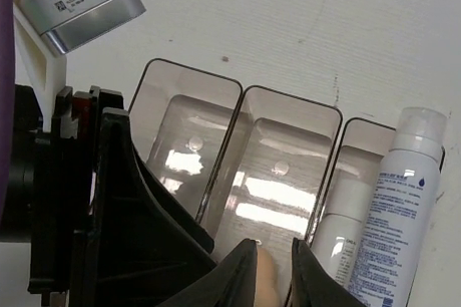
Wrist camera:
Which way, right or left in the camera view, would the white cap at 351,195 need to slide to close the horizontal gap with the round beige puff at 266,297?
left

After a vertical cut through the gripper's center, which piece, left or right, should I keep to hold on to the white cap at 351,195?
right

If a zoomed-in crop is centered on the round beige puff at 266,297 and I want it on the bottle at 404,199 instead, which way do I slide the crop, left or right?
right

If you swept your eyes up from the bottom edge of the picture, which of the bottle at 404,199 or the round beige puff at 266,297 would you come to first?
the round beige puff

